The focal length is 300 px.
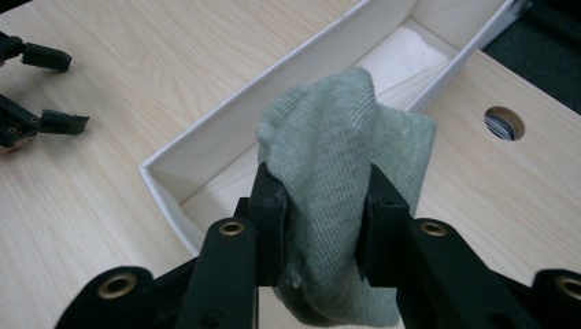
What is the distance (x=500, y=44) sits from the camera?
1.328 meters

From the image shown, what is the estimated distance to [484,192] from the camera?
1.056ft

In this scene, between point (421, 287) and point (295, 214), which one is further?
point (295, 214)

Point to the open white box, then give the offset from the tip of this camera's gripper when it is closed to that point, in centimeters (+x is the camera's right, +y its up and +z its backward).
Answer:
[219,140], offset (-6.9, 2.7, -14.3)

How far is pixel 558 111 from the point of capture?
374 millimetres

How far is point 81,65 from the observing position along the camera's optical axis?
0.366m

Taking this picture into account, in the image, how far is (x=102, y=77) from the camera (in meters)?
0.359

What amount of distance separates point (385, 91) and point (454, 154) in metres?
0.107

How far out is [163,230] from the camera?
0.285 metres

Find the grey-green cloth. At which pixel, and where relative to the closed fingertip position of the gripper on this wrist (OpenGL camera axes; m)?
(343, 158), offset (0.005, 0.008, 0.033)

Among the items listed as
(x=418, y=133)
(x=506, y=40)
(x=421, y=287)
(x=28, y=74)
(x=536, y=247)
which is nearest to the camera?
(x=421, y=287)

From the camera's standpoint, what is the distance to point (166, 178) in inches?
9.19

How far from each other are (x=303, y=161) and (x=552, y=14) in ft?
6.457

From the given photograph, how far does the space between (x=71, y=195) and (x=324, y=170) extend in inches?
12.35

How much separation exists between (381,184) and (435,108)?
0.323 m

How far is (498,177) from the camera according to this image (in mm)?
331

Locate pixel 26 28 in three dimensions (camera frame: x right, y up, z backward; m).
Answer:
(-0.343, 0.178, -0.387)

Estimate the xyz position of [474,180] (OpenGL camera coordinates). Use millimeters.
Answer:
(204, -18, -327)

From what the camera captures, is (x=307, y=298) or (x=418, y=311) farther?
(x=307, y=298)
